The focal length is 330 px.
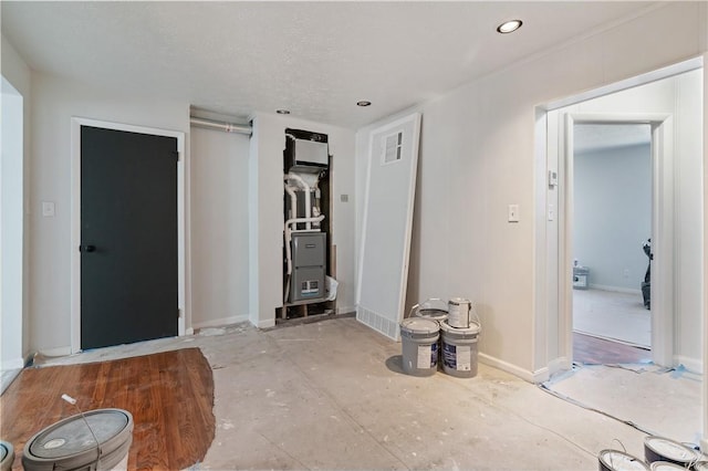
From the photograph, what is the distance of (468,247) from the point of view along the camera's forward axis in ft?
9.56

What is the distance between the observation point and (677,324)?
2.71 metres

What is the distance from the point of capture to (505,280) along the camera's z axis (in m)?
2.62

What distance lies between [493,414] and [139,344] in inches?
124

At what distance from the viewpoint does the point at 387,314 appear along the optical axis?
3.52 m

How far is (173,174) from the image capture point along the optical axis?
11.1ft

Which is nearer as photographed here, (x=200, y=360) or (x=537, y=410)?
(x=537, y=410)

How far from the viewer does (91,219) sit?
3.02 meters

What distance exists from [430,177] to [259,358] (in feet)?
7.61

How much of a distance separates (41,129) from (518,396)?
14.1 ft

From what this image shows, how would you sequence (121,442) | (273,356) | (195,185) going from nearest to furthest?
(121,442)
(273,356)
(195,185)

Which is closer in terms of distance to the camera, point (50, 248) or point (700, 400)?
point (700, 400)

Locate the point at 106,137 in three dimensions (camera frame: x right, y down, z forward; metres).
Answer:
(-2.29, -0.91, 3.08)

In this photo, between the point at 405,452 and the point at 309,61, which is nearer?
the point at 405,452

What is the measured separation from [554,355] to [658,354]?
0.96 metres

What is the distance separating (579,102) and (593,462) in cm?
217

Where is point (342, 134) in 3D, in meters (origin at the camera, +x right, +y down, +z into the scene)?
(-0.15, -1.32, 4.33)

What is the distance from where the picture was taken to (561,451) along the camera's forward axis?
1687 millimetres

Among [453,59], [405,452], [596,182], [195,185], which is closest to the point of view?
[405,452]

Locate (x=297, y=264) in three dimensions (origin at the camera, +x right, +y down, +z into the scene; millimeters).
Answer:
(-684, 352, 3996)

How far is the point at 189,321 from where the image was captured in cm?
353

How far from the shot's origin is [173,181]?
3.39m

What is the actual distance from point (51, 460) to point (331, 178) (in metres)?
3.61
